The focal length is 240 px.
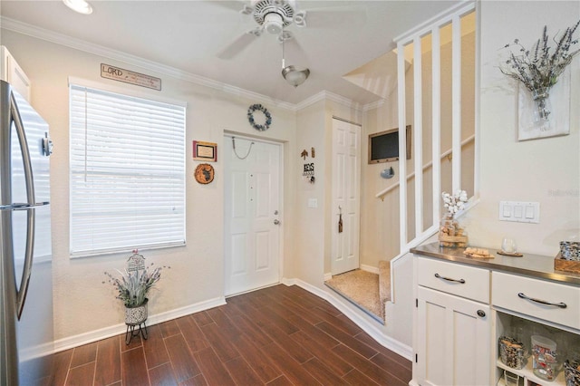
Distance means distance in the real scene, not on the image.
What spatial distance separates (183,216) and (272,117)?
1.73 metres

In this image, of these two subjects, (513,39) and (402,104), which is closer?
(513,39)

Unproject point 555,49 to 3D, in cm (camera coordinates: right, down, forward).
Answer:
(145, -79, 130)

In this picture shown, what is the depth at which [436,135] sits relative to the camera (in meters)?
1.77

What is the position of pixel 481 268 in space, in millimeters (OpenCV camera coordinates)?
(1006, 397, 1246)

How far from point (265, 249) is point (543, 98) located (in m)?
3.00

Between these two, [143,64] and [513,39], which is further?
[143,64]

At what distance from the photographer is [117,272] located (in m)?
2.22

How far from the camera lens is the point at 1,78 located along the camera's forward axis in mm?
1401

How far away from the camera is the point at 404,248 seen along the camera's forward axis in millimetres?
1911

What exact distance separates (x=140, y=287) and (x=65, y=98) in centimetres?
175

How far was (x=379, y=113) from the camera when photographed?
3.35 metres

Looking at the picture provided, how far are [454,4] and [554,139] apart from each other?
43.4 inches

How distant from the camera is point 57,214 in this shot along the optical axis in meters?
1.97

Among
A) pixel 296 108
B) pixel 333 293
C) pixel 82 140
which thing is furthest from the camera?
pixel 296 108

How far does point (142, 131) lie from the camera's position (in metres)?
2.35

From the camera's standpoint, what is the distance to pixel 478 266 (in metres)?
1.26

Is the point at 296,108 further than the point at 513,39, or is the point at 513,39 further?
the point at 296,108

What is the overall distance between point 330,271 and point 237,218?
1396 mm

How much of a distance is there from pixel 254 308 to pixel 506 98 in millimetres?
2870

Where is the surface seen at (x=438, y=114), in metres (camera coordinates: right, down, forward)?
(1.11, -0.59, 1.77)

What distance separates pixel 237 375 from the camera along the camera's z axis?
1.73 metres

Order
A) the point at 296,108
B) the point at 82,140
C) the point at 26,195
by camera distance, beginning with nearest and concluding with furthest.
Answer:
the point at 26,195, the point at 82,140, the point at 296,108
